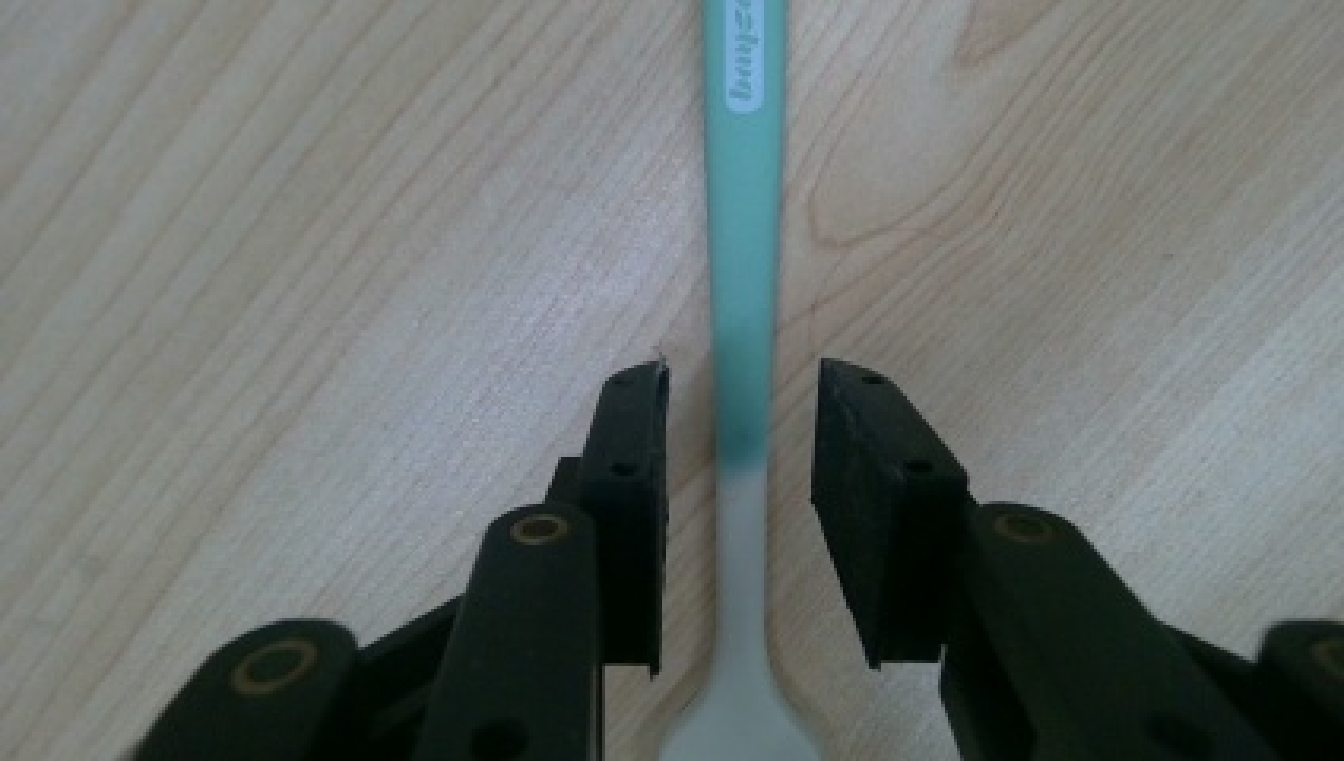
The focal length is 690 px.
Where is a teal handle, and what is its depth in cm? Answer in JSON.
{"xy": [743, 39], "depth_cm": 12.4}
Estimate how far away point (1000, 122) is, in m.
0.128
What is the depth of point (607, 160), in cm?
13.2
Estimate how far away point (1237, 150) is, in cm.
12.6
